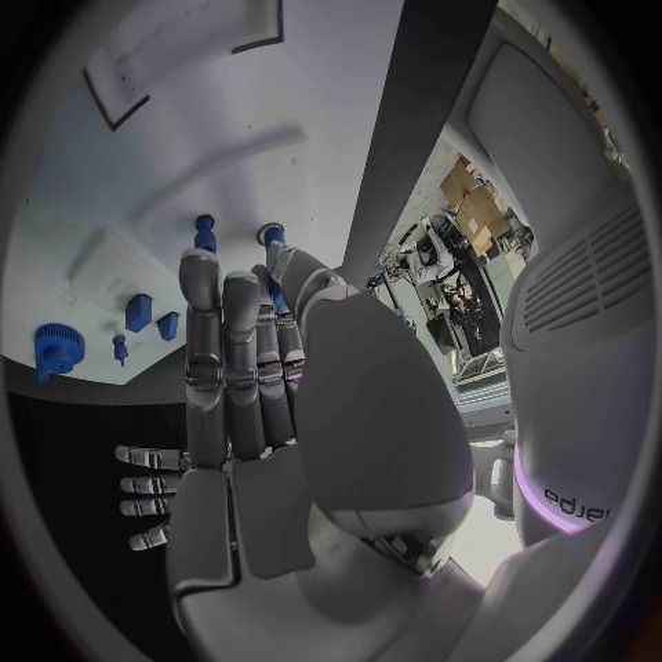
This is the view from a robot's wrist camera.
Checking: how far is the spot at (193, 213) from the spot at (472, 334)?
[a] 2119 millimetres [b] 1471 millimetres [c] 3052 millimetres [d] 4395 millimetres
c
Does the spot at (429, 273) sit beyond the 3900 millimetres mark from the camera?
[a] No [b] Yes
a
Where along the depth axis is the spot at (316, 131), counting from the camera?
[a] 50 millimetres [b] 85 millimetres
b
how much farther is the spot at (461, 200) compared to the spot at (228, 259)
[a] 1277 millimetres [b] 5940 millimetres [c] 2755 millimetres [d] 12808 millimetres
a
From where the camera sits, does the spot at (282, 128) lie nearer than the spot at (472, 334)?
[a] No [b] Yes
b
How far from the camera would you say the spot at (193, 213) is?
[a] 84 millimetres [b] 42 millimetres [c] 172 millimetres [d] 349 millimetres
a
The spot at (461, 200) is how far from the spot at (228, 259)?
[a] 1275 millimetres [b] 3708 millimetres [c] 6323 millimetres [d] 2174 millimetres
d
